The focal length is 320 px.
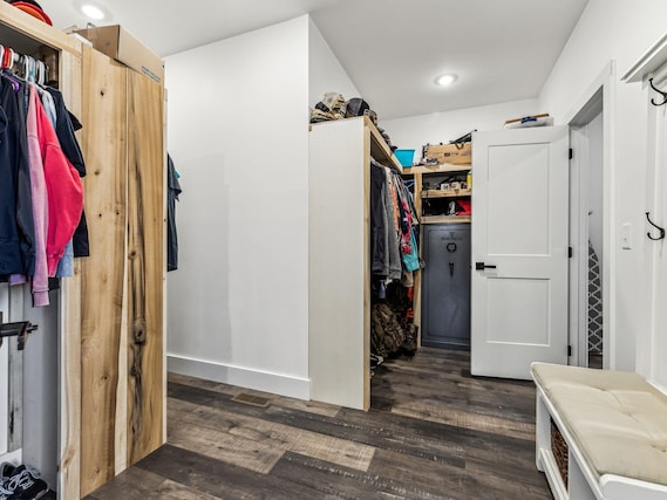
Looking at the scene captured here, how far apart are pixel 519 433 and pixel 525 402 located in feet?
1.48

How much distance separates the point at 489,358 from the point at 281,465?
5.99 feet

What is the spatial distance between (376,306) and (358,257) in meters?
1.08

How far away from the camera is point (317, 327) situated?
2.12 meters

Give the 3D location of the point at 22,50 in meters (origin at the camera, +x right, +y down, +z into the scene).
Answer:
(-1.25, -0.80, 1.30)

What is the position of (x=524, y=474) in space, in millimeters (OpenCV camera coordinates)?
(859, 1012, 1427)

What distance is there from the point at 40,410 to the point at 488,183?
299 centimetres

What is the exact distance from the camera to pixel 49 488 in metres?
1.30

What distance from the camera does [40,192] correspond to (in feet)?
3.65

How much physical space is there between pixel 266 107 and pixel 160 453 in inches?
85.6

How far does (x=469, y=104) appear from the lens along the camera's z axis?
351 centimetres

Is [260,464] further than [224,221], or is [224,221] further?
[224,221]

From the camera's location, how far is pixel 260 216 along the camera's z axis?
2306 mm

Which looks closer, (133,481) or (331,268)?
(133,481)

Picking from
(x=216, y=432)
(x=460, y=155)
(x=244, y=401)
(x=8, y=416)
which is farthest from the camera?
(x=460, y=155)

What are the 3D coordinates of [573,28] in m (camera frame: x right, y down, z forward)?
(1.69, -1.56, 2.23)

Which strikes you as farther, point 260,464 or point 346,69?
point 346,69

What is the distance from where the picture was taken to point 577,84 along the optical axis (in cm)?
222

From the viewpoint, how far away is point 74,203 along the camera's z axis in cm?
120

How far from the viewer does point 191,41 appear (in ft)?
8.14

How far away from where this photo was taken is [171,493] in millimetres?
1348

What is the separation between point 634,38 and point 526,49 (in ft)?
3.78

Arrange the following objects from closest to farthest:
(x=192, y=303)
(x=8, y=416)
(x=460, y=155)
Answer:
(x=8, y=416) < (x=192, y=303) < (x=460, y=155)
